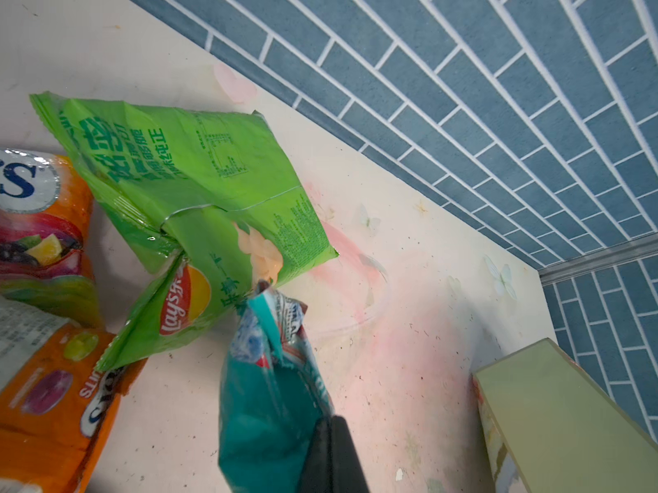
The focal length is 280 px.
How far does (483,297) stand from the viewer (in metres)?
0.50

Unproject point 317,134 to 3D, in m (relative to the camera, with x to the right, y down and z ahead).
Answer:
(-0.017, -0.144, 0.400)

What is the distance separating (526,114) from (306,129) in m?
0.31

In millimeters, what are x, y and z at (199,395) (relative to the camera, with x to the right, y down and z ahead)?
(-98, 106, 200)

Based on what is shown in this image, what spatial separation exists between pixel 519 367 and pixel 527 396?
0.140 feet

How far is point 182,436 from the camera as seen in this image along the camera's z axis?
0.18m

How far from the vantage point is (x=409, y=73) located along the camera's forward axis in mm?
364

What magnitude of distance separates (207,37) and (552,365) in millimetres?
530

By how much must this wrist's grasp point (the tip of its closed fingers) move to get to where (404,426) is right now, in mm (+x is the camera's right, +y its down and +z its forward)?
(87, 134, 210)

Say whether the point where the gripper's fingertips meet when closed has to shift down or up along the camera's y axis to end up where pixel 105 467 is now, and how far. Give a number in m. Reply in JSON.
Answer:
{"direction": "down", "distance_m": 0.068}

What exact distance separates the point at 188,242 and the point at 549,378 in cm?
37.5

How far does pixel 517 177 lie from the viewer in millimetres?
488

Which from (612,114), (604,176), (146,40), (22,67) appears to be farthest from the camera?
(604,176)

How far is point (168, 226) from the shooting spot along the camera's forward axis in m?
0.15

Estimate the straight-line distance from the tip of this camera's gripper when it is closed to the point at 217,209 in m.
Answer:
0.13

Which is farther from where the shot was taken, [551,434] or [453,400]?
[453,400]

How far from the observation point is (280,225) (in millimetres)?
228

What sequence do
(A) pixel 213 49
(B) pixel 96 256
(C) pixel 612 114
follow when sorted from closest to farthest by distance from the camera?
1. (B) pixel 96 256
2. (A) pixel 213 49
3. (C) pixel 612 114

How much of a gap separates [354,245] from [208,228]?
22.9cm

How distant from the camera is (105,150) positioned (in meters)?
0.15

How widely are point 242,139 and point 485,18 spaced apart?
296mm

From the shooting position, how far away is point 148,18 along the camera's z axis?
0.32 m

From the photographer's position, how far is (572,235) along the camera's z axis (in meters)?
0.62

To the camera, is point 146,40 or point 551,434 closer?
point 551,434

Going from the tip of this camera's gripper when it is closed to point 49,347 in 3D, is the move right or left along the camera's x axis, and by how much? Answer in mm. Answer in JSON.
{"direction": "left", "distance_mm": 133}

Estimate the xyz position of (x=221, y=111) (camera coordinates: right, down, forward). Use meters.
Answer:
(-0.121, -0.139, 0.321)

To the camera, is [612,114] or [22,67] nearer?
[22,67]
